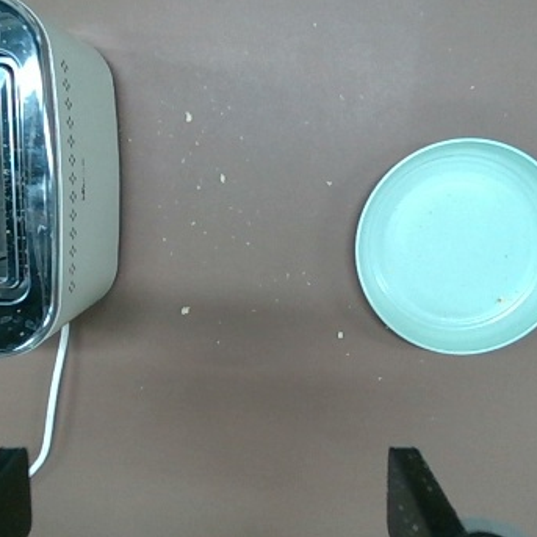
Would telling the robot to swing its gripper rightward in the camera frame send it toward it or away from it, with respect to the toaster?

Away from it.

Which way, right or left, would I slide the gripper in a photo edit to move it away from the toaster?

Right.

